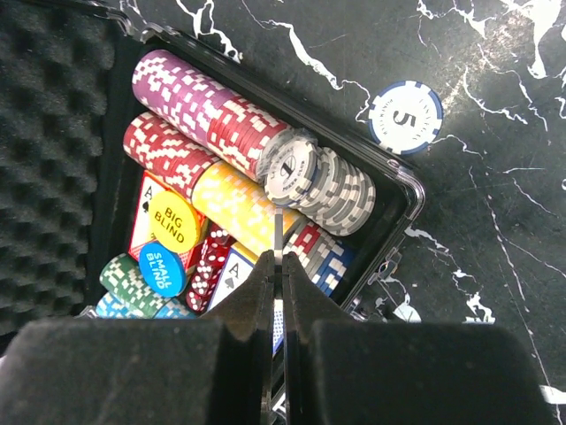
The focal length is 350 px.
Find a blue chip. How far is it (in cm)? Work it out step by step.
Location: (162, 267)
Endpoints: (149, 243), (175, 295)
Apparent size = √((175 − 149)² + (295 − 243)²) = 58 px
Actual size ≈ 4.9 cm
Depth = focal length × actual size ÷ apparent size = 350 × 4.9 ÷ 58 = 29.6 cm
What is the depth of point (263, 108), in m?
0.206
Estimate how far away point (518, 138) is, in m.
0.172
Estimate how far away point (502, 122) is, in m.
0.173
